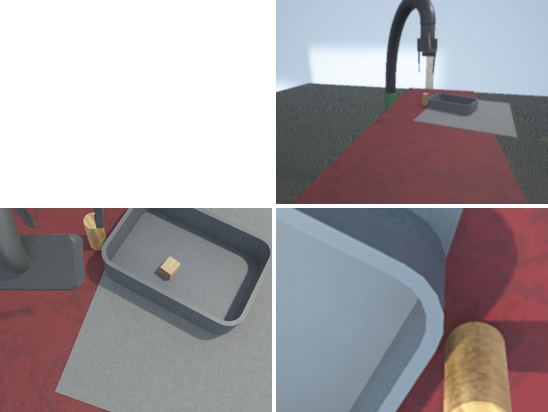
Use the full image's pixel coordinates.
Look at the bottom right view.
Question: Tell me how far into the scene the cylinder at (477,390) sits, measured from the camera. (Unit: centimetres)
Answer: 30.2cm

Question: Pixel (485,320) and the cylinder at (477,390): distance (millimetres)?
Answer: 61mm

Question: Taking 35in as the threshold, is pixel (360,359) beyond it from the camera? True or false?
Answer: false

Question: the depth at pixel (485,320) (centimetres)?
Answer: 35.4cm

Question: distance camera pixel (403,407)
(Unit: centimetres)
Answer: 38.7cm

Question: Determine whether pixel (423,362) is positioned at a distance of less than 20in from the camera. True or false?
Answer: true

